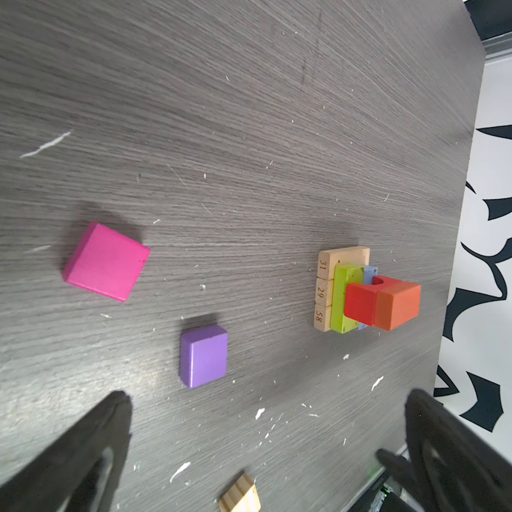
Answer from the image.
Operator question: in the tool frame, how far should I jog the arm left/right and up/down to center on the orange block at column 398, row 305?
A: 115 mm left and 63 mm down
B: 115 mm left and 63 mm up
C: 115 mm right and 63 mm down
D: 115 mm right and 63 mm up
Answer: C
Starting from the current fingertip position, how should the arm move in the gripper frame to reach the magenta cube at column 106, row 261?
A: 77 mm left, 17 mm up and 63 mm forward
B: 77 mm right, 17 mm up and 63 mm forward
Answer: A
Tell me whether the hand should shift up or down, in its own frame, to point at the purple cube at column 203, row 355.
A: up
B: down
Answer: B
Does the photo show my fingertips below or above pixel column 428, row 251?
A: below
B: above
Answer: A
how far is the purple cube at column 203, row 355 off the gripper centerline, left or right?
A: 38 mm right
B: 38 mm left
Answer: B
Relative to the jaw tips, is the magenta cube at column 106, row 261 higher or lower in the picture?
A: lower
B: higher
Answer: B
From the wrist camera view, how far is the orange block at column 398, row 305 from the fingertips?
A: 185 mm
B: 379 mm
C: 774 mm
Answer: A
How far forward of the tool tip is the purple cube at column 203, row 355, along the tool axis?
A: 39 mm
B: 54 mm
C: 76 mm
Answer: C
